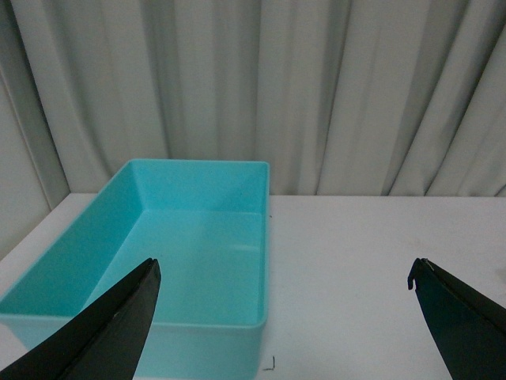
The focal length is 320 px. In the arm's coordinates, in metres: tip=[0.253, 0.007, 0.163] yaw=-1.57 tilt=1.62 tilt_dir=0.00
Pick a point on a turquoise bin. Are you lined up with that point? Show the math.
Turquoise bin: at (201, 257)
Spot straight below the gripper: below the picture
Gap right in the picture: about -0.078 m
Gap up in the picture: about 0.293 m
Picture right, in the arm's axes = (cos(yaw), sin(yaw)) = (cos(-1.57), sin(-1.57)) = (0.001, -1.000)
Picture up, in the arm's axes = (-sin(yaw), cos(yaw)) = (1.000, 0.001)
Move = gap right * picture right + gap up * picture up = -0.078 * (0.001, -1.000) + 0.293 * (1.000, 0.001) = (0.293, 0.078) m
Target = tip + move = (0.253, 0.007) + (0.293, 0.078) = (0.546, 0.085) m
Length of the move = sqrt(0.293^2 + 0.078^2) = 0.303 m
Lined up (within 0.02 m)? 0.303 >= 0.02, so no
